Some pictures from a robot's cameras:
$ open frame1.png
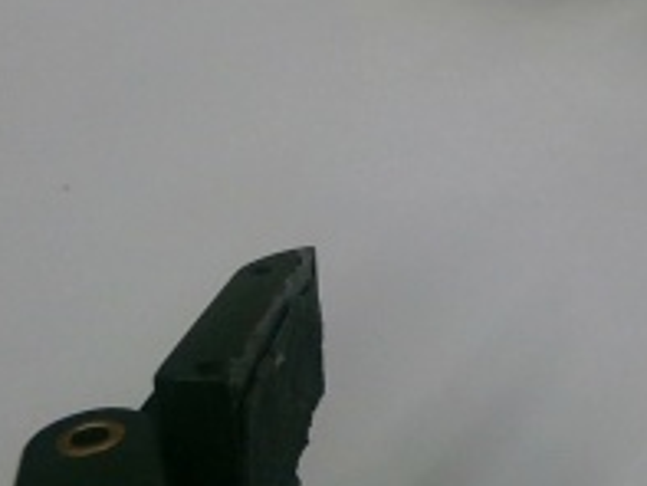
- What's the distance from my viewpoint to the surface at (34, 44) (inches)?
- 11.6 in
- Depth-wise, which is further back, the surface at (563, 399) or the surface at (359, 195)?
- the surface at (359, 195)
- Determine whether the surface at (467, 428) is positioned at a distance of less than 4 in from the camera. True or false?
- false
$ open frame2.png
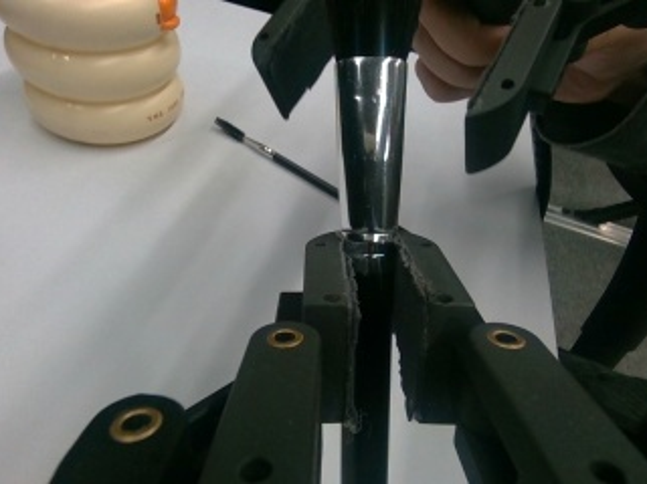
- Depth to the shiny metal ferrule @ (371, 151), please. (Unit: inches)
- 3.5 in
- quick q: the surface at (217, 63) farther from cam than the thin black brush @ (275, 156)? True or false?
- true
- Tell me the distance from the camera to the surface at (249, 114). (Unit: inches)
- 13.8 in
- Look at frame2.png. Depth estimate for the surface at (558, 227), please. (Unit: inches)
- 43.0 in
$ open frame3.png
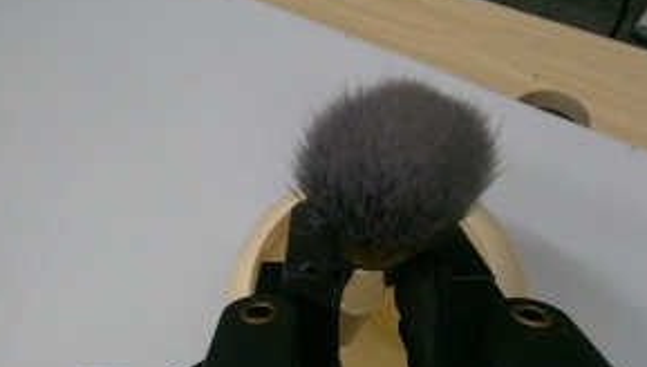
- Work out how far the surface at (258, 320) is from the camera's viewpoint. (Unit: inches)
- 2.7 in
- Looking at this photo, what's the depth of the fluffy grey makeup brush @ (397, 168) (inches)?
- 2.9 in
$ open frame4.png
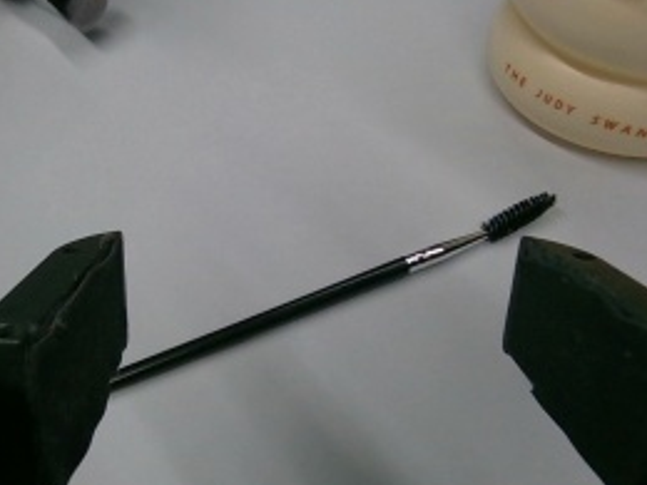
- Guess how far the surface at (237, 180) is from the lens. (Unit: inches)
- 8.1 in
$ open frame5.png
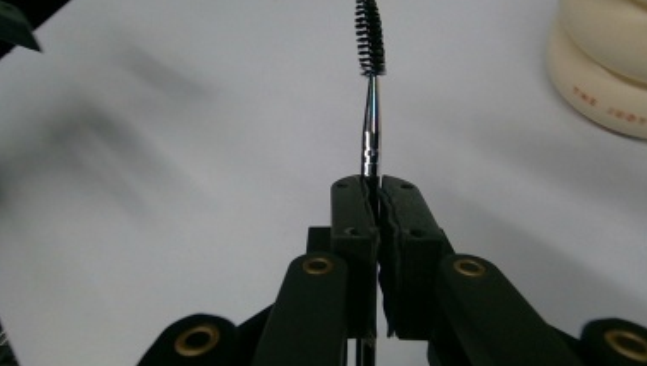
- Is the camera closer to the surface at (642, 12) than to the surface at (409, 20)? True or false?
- true
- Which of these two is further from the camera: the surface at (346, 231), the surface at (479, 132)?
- the surface at (479, 132)
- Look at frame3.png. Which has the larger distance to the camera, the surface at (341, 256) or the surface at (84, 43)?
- the surface at (84, 43)
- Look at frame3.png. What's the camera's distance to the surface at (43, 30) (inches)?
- 17.0 in
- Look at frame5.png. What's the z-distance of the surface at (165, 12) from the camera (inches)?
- 14.4 in
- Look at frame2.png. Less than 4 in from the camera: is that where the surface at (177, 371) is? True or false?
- false
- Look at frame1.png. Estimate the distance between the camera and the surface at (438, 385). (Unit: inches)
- 8.0 in
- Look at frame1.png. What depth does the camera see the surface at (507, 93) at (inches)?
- 11.0 in
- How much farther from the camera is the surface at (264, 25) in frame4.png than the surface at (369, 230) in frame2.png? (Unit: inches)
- 6.9 in
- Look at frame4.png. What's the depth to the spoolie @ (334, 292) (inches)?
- 6.8 in
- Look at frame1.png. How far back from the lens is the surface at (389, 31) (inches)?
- 12.0 in
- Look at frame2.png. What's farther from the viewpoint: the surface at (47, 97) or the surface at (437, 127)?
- the surface at (437, 127)
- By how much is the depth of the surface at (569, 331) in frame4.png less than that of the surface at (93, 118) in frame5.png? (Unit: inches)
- 9.3 in
